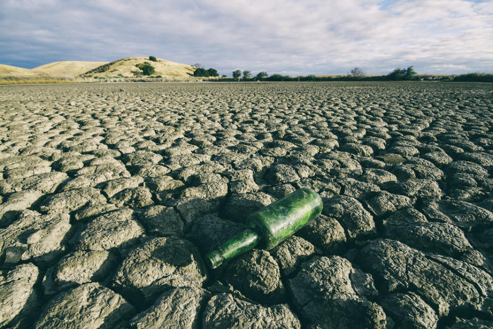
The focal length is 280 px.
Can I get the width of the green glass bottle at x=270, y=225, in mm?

approx. 75 millimetres

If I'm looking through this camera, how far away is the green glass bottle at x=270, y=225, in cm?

approx. 54.0 centimetres

